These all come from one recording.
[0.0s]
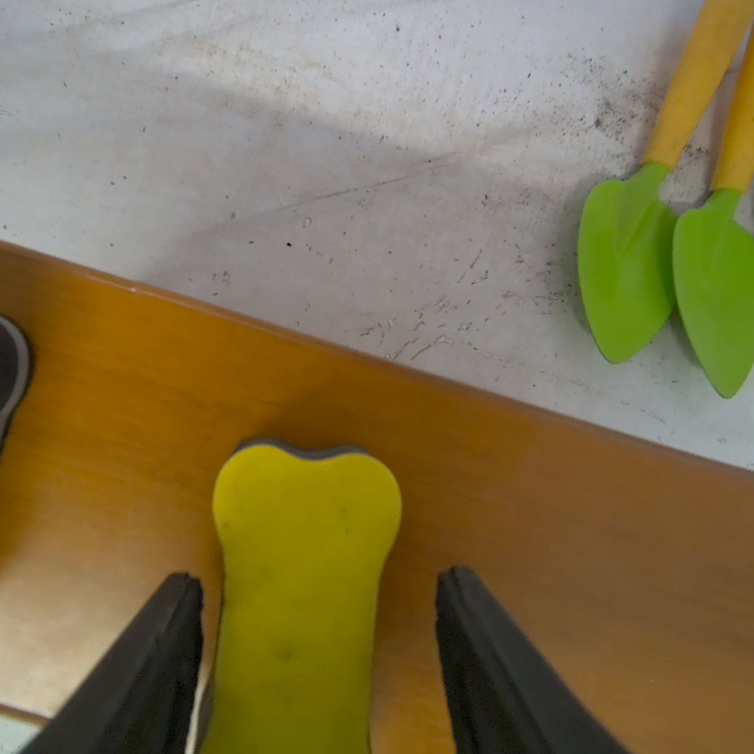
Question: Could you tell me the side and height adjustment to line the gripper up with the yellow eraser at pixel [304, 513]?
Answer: 0.1 inches to the left, 0.7 inches up

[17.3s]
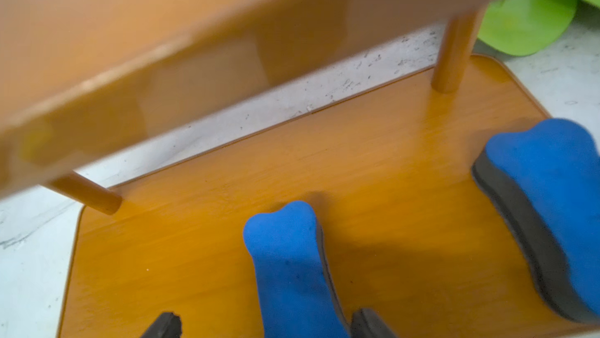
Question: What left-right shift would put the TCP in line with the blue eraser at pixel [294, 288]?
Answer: 0.5 inches to the right

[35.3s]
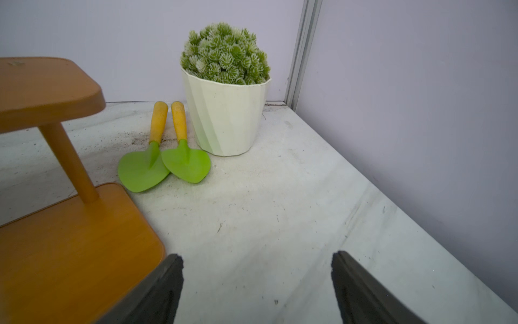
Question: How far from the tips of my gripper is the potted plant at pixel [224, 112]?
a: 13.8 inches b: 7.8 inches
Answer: b: 7.8 inches

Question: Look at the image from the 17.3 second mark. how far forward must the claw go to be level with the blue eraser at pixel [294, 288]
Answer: 0.9 inches

